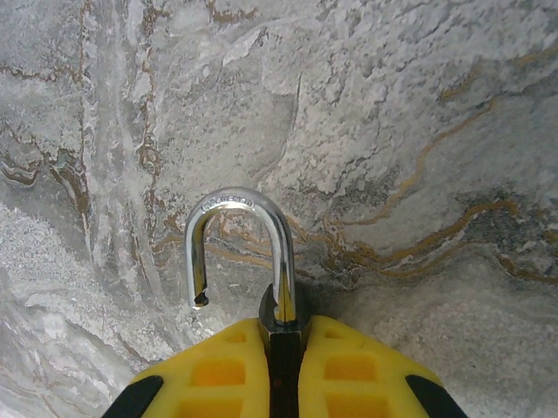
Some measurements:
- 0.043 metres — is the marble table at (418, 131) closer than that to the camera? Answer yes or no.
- No.
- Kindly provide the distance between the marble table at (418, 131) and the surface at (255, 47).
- Roughly 0.050 metres.
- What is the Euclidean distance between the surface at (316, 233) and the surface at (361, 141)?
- Roughly 0.028 metres.
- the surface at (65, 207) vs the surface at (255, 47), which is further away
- The surface at (65, 207).
